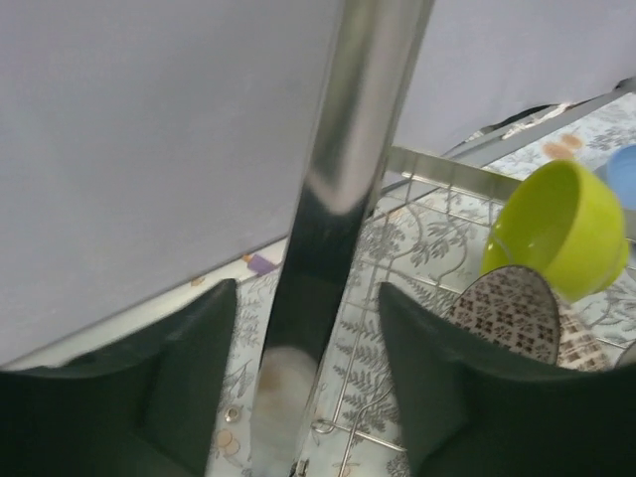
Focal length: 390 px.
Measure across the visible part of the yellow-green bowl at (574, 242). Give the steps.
True span ≈ 9.3 cm
Edge pixels: (502, 209), (628, 249)
Span in the image = √((628 - 502)² + (249 - 209)²) = 132 px
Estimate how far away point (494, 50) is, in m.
0.408
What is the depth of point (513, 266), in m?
0.199
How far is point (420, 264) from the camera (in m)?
0.351
